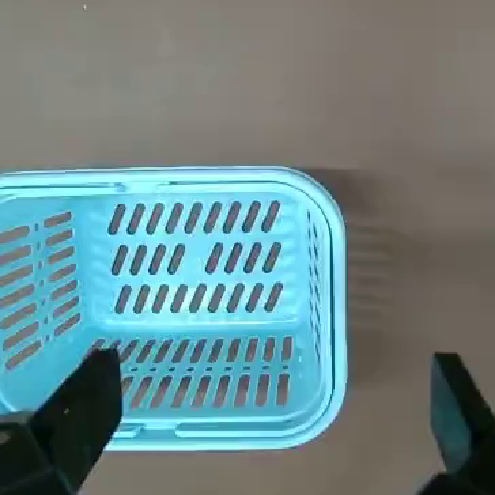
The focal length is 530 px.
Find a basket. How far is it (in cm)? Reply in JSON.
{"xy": [325, 264], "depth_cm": 42.8}
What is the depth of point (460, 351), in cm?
61.2
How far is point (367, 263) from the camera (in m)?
0.600
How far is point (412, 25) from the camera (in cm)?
56.4
